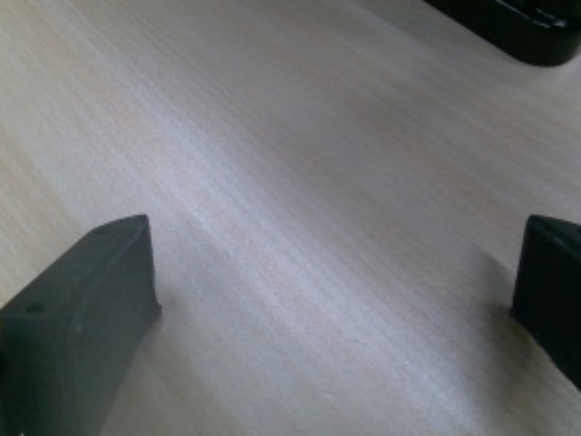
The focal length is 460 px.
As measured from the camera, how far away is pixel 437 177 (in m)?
0.118

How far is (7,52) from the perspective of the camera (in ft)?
0.468

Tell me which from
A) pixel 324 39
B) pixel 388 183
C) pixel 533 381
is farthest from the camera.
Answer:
pixel 324 39

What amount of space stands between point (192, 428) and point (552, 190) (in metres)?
0.101

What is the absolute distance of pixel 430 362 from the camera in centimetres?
9.7

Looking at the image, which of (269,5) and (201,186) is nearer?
(201,186)

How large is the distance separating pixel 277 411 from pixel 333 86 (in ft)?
0.290

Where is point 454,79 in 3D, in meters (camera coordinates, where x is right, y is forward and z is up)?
(0.048, 0.134, 0.040)

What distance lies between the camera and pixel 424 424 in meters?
0.091

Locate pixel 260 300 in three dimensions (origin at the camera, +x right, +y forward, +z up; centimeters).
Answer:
(-0.7, 10.3, -1.8)

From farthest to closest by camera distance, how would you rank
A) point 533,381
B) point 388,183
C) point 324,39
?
point 324,39, point 388,183, point 533,381

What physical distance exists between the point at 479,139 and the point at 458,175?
0.046 feet

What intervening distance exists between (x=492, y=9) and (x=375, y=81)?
0.040 meters

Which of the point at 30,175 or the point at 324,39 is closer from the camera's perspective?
the point at 30,175

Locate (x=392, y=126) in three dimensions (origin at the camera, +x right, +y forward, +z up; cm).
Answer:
(2.8, 12.6, 2.5)

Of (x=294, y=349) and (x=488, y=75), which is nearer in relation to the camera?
(x=294, y=349)

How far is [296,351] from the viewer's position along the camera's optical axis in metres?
0.098

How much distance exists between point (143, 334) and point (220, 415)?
2.2cm

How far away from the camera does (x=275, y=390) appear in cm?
9.4

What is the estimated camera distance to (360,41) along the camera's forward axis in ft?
0.465

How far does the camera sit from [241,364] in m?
0.097

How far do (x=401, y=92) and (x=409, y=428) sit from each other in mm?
88

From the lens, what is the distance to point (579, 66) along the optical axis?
0.136 metres
